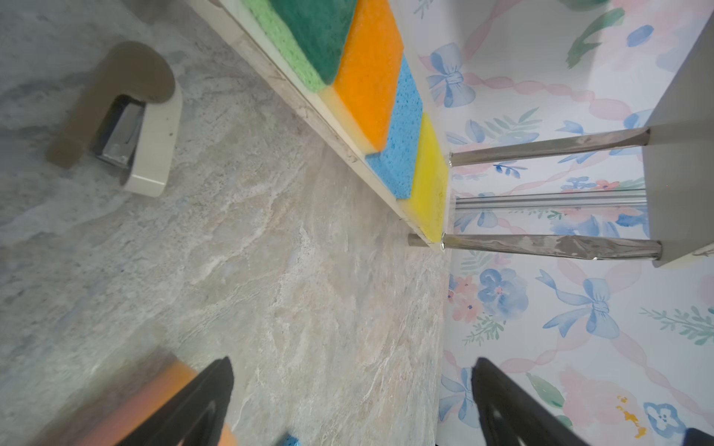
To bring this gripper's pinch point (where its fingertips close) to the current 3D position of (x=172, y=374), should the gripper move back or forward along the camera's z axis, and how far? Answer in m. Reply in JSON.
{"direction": "forward", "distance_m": 0.056}

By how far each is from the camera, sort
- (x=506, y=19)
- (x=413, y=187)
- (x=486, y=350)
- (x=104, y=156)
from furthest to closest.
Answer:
(x=486, y=350)
(x=506, y=19)
(x=413, y=187)
(x=104, y=156)

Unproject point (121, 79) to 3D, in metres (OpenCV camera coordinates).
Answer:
(-0.107, -0.065, 0.116)

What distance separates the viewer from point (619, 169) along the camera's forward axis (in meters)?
0.625

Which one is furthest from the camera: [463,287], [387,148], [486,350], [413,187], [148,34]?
[463,287]

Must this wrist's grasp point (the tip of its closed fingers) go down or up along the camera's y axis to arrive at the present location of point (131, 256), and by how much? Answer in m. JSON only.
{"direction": "up", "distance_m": 0.036}

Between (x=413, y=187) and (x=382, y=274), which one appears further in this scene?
(x=382, y=274)

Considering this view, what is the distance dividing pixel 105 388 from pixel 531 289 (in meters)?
0.916

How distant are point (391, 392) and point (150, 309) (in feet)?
1.355

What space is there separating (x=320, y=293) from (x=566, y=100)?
0.579 metres

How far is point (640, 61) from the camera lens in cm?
39.9

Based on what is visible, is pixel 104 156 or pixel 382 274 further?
pixel 382 274

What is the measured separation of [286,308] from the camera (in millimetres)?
238

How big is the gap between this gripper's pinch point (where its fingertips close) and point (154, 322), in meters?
0.131

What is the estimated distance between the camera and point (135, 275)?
0.470ft

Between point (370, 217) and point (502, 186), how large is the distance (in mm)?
631

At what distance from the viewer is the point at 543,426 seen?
0.061m

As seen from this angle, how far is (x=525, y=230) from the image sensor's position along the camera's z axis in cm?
80.5

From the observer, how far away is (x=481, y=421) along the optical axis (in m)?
0.087

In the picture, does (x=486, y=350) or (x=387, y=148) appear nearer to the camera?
(x=387, y=148)

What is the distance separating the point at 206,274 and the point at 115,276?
0.049m

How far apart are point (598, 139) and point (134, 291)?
0.582m

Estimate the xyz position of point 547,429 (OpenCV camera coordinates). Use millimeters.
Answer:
(48, 45, 60)

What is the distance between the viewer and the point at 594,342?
64.2cm

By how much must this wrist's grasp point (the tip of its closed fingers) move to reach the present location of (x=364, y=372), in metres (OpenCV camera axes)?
(0.021, 0.143, 0.267)

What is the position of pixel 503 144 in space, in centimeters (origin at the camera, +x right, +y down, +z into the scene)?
(38.1, -19.9, 62.4)

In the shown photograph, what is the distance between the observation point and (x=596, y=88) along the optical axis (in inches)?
17.81
